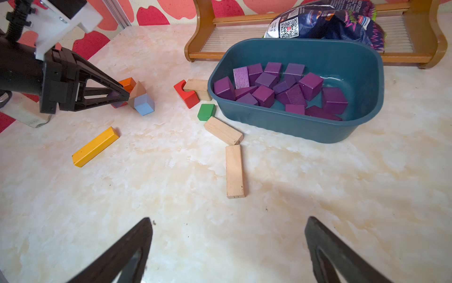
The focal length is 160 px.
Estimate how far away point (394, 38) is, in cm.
32.4
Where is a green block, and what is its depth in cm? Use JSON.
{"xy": [206, 112], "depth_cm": 31.2}
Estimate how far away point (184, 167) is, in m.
0.275
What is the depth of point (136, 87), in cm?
38.2
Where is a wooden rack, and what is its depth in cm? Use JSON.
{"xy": [209, 45], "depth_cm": 46.5}
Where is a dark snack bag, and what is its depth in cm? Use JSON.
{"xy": [324, 19], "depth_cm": 27.5}
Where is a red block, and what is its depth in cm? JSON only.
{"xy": [189, 96], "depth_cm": 32.8}
